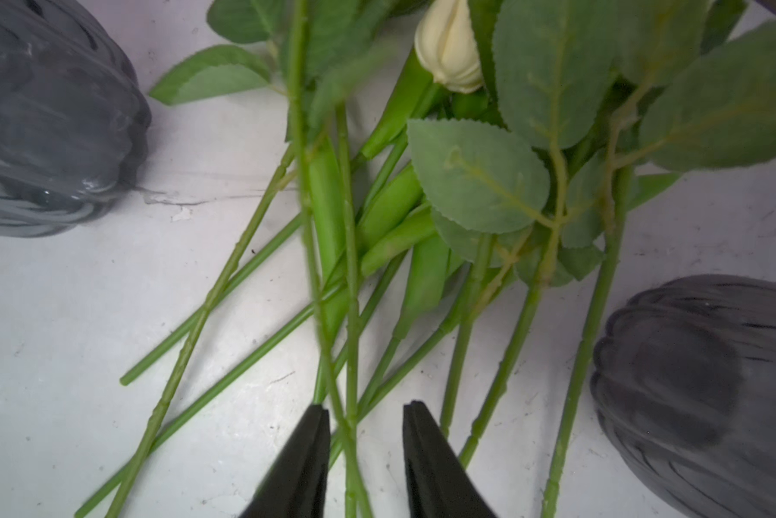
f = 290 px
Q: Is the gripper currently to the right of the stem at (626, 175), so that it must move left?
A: Nope.
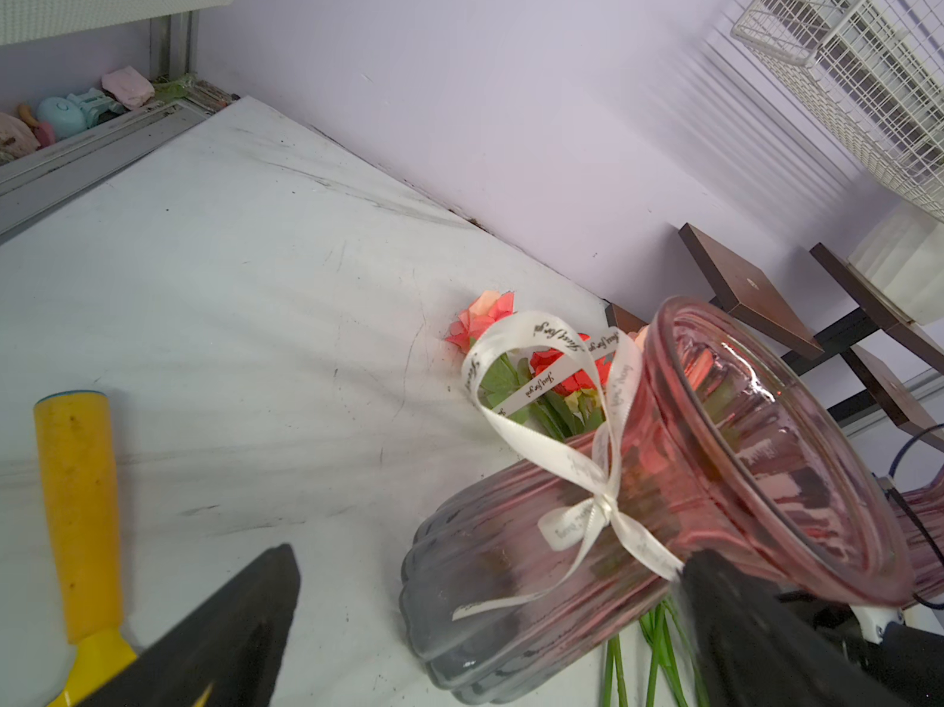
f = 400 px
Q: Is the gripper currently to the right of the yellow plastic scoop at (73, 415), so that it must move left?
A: Yep.
